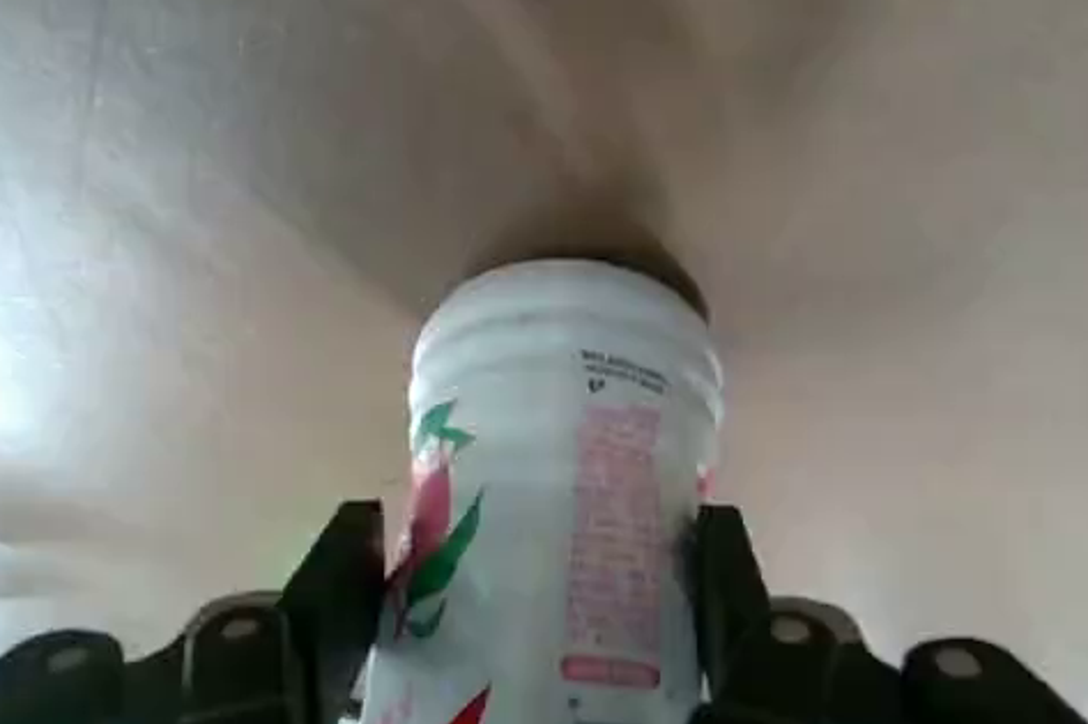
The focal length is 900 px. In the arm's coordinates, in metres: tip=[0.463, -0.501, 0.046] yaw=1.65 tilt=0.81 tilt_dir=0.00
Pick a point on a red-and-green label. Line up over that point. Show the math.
Red-and-green label: at (544, 493)
Spot straight below the gripper: (574, 291)
Offset right in the picture ≈ 0.002 m
Offset up in the picture ≈ 0.027 m, after correcting for the viewing angle (in raw pixels, the point is below the landing spot)
Picture right, in the arm's axes = (cos(yaw), sin(yaw)) = (cos(1.65), sin(1.65)) = (-0.079, 0.997)
Picture up, in the arm's axes = (-sin(yaw), cos(yaw)) = (-0.997, -0.079)
Move = offset right × picture right + offset up × picture up = 0.002 × (-0.079, 0.997) + 0.027 × (-0.997, -0.079) = (-0.027, 0.000) m
Goal = tip + move = (0.463, -0.501) + (-0.027, 0.000) = (0.436, -0.501) m
Distance to move = √((-0.027)² + 0.000²) = 0.027 m
Lined up before moving (within 0.02 m)? 0.027 ≥ 0.02, so no
